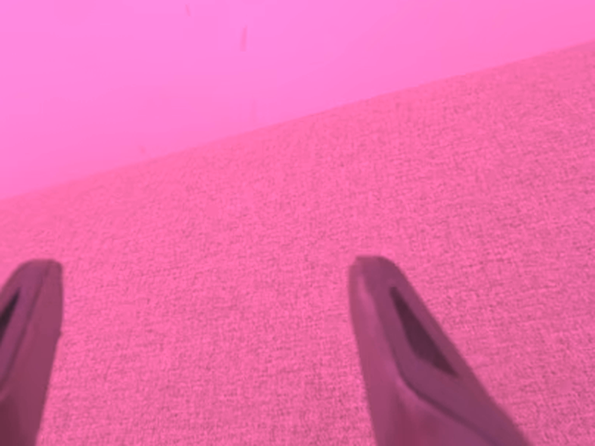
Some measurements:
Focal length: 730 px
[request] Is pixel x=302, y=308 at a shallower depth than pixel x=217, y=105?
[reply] Yes
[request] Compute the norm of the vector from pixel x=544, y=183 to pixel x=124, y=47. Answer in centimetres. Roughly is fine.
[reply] I get 36 cm.
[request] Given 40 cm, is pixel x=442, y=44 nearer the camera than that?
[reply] No
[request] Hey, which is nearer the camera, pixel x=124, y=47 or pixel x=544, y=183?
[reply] That's pixel x=544, y=183.
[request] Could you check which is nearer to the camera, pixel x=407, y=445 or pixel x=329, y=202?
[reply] Pixel x=407, y=445 is nearer the lens.
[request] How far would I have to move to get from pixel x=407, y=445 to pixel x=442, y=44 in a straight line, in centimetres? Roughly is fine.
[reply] Straight line: 49 cm.
